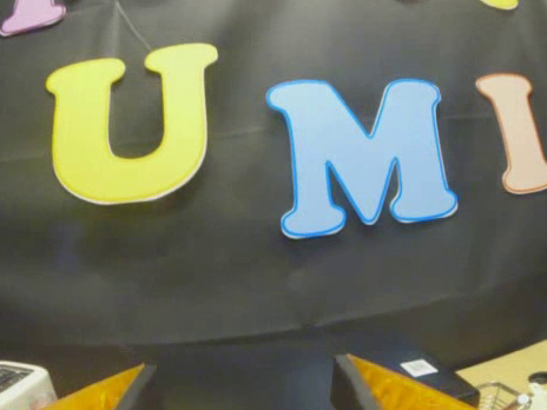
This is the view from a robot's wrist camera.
Could you tell me how far apart pixel (515, 1) and pixel (25, 381) really are? Report lengths in inches.
=> 63.5
Farther one, pixel (25, 381) or pixel (40, 184)?
=> pixel (40, 184)
Depth ordering question: pixel (145, 35) in front of pixel (515, 1) relative to the camera? True or false?
=> true
